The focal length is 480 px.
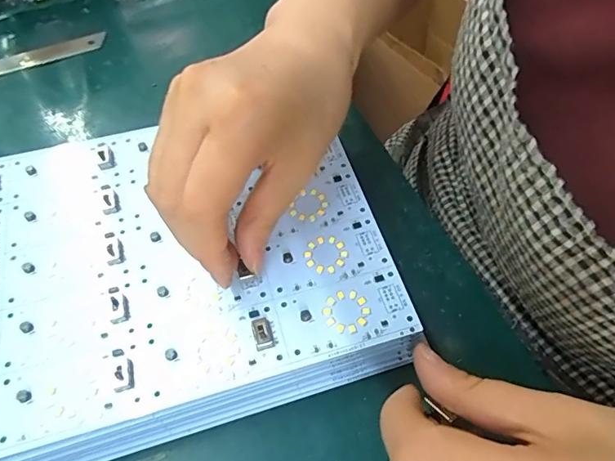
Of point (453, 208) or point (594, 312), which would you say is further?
point (453, 208)

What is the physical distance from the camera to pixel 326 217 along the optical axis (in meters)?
0.247

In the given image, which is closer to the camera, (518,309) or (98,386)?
(98,386)

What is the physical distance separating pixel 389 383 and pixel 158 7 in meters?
0.353

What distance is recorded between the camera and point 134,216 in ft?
0.834

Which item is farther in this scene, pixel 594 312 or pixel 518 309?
pixel 518 309

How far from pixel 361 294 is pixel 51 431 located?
0.140m

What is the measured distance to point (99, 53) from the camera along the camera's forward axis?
0.383m

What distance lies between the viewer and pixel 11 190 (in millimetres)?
266

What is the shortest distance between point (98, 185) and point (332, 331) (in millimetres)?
151

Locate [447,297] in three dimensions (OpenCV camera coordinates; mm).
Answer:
(76, 36, 252)

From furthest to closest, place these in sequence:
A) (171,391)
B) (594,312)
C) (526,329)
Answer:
(526,329)
(171,391)
(594,312)

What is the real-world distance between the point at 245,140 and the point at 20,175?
0.534 feet

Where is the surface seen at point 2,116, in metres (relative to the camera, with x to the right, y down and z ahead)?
(-0.211, -0.078, 0.348)

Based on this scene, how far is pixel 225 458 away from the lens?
213 millimetres

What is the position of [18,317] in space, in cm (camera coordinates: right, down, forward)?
(-13.1, 4.0, 22.4)

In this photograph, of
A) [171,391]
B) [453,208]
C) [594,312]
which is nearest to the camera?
[594,312]

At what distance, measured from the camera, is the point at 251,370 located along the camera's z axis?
20.3 cm

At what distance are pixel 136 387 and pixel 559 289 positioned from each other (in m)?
0.176

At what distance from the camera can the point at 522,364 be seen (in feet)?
0.845

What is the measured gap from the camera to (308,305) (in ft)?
0.721

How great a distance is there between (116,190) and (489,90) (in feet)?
0.633

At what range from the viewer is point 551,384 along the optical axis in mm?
250
